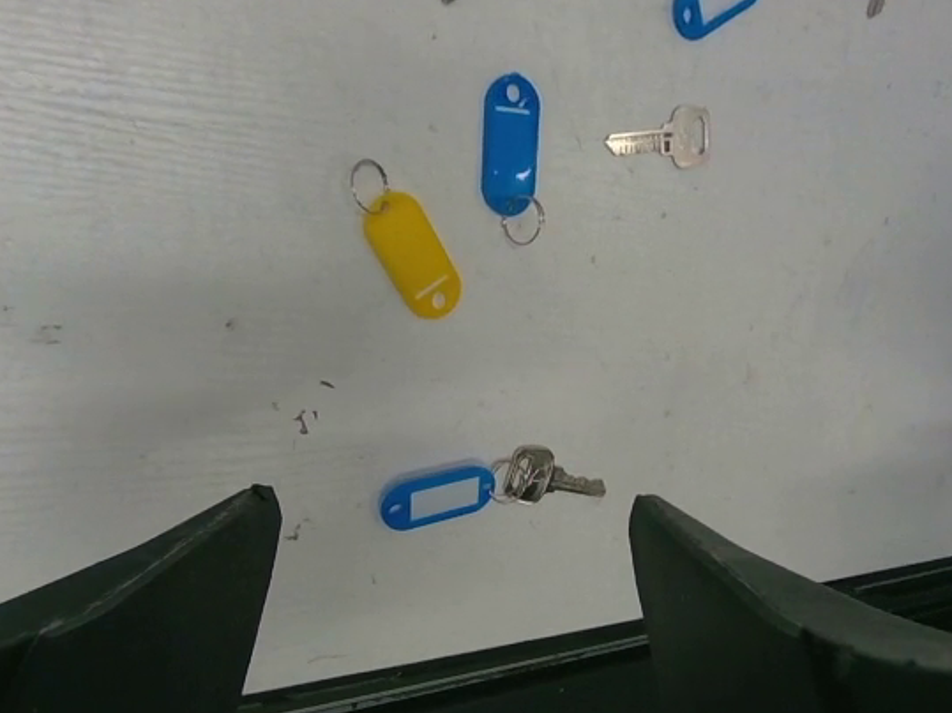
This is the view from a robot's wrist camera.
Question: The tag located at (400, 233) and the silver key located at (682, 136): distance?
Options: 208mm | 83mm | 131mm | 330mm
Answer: 131mm

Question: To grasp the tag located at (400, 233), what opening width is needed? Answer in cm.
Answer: 2.2cm.

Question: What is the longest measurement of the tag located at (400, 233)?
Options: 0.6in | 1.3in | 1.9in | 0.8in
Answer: 1.9in

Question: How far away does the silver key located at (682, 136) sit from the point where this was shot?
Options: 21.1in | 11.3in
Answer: 11.3in

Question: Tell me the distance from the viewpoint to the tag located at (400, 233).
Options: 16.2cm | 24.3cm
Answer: 24.3cm

